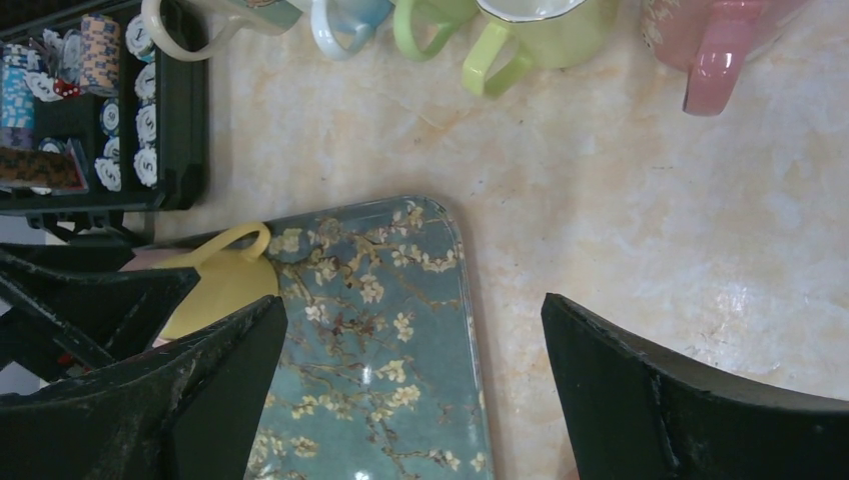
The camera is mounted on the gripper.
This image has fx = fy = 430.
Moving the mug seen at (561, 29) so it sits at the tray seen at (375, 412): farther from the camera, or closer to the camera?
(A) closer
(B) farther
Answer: (B)
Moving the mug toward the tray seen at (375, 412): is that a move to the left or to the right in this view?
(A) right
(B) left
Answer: (B)
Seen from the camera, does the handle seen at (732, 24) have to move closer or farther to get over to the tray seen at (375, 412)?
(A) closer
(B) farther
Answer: (B)
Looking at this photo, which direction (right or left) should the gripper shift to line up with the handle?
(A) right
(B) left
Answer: (A)
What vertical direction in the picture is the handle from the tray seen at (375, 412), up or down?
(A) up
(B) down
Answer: (A)
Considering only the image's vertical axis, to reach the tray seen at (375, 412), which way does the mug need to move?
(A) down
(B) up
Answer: (A)
